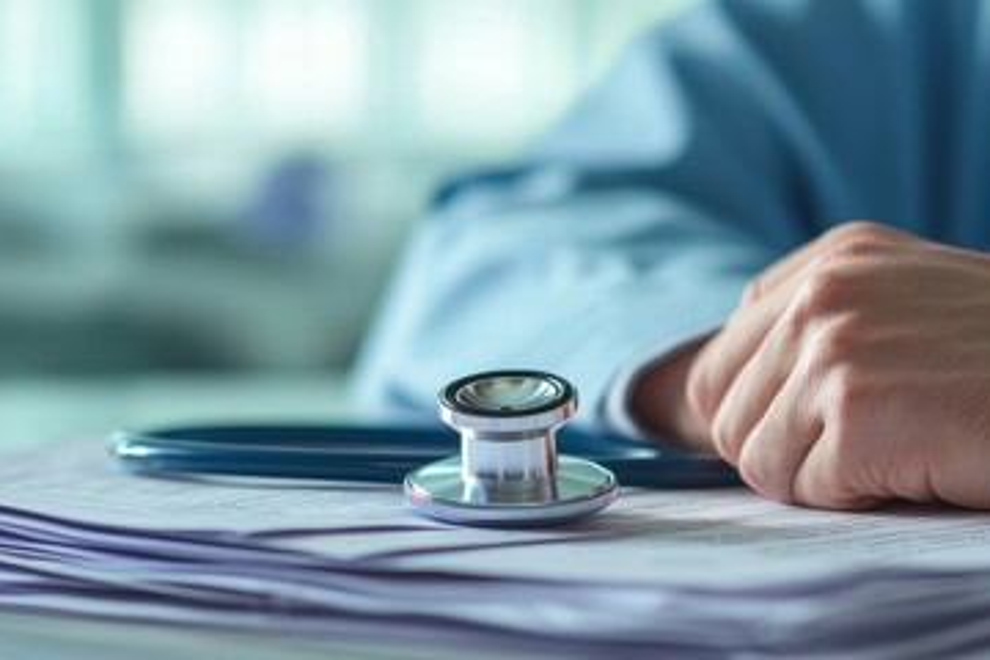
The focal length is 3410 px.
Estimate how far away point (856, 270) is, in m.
0.803
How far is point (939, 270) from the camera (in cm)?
79.9
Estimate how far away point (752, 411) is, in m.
0.806
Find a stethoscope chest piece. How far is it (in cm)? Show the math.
Location: (510, 457)
Edge pixels: (405, 477), (614, 477)
Apparent size = 614 − 405 = 209 px
Real size ≈ 4.5 cm
Depth = focal length × real size ÷ apparent size = 3410 × 4.5 ÷ 209 = 73.4 cm
